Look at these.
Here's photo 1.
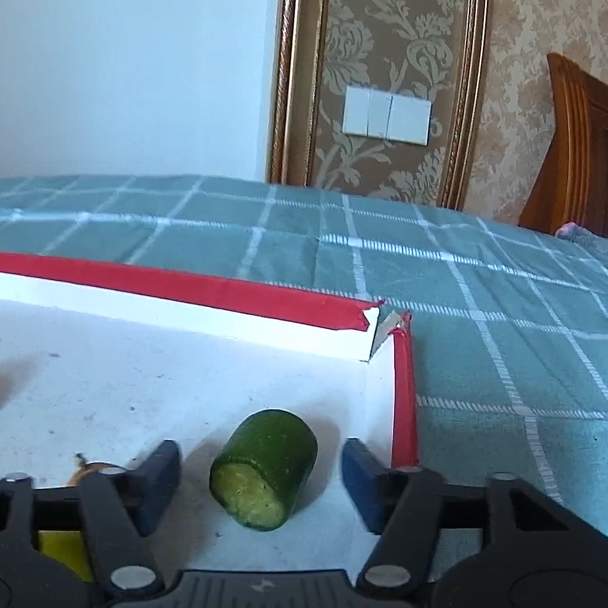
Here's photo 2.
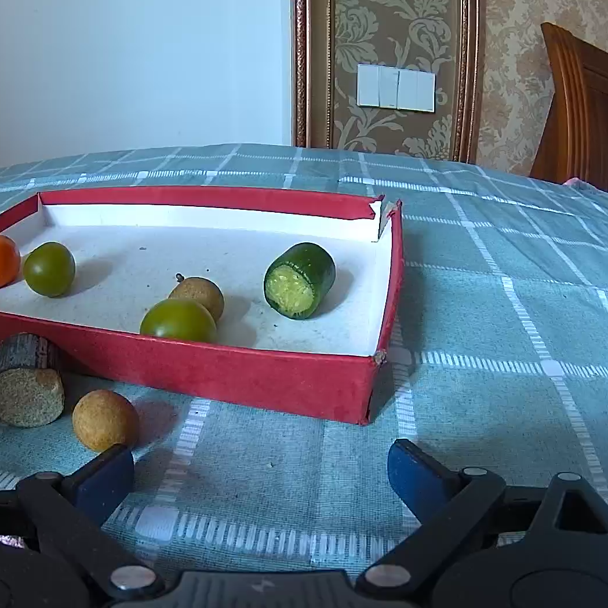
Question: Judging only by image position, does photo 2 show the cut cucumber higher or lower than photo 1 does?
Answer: Higher.

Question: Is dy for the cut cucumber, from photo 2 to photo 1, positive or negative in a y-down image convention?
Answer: Positive.

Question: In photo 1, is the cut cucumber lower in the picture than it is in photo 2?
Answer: Yes.

